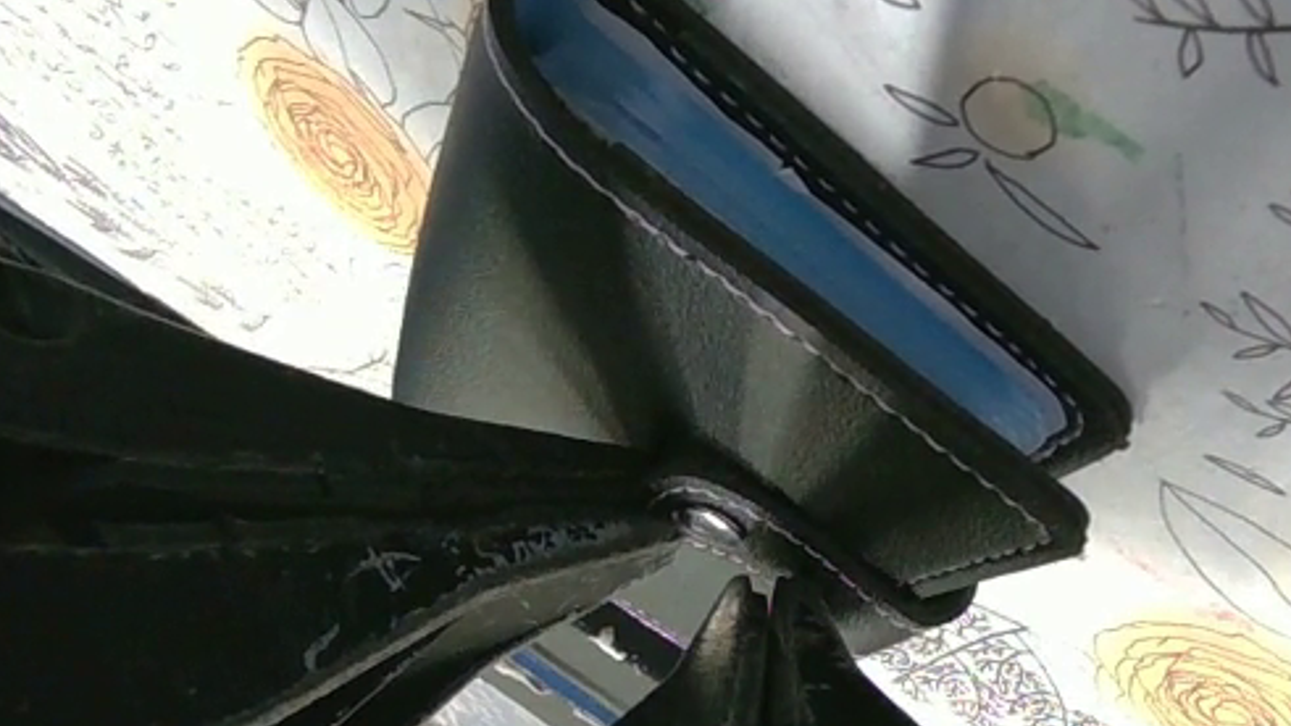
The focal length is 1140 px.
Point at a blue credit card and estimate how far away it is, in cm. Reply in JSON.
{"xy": [624, 88], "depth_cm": 10.8}
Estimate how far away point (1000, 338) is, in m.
0.110
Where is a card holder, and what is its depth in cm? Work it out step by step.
Pixel: (695, 298)
Opposite edges: (443, 145), (1126, 434)
Apparent span = sqrt((1126 - 443)^2 + (434 - 145)^2) = 742 px
Real span ≈ 7.6 cm
Depth = focal length * real span / apparent span = 1140 * 7.6 / 742 = 11.7 cm
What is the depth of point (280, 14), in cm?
14.8
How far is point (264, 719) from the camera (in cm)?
8.3
